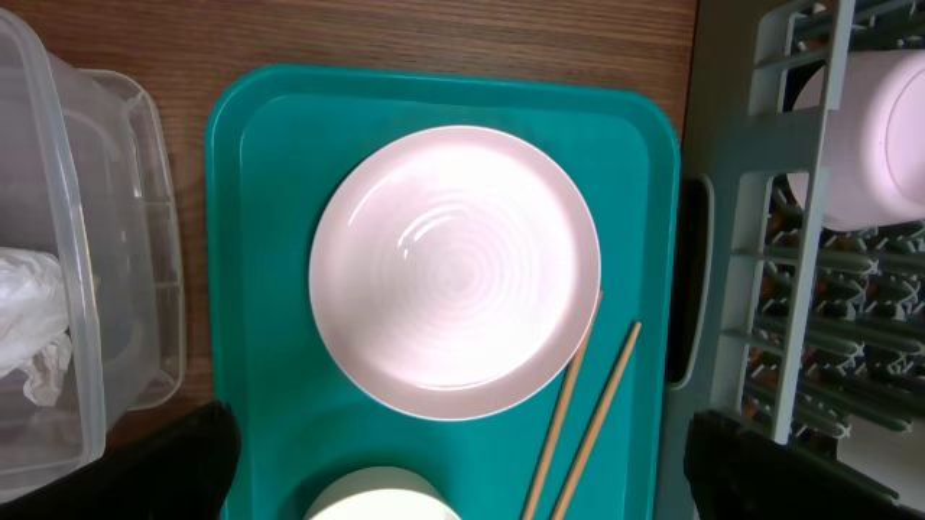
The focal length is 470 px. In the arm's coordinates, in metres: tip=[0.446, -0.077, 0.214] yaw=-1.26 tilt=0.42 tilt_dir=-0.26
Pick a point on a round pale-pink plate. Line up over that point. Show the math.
Round pale-pink plate: at (454, 265)
Where the gripper would land: (383, 279)
Error right in the image ≈ 0.046 m
Error up in the image ≈ 0.009 m
Image right, in the arm's axes = (cos(yaw), sin(yaw)) = (cos(-1.26), sin(-1.26)) = (0.306, -0.952)
Image up, in the arm's axes = (-sin(yaw), cos(yaw)) = (0.952, 0.306)
Move = error right * image right + error up * image up = 0.046 * (0.306, -0.952) + 0.009 * (0.952, 0.306) = (0.023, -0.041) m
Target = tip + move = (0.446, -0.077) + (0.023, -0.041) = (0.469, -0.118) m
Length of the move = sqrt(0.023^2 + (-0.041)^2) = 0.047 m
Already lined up (within 0.02 m)? 0.047 >= 0.02, so no
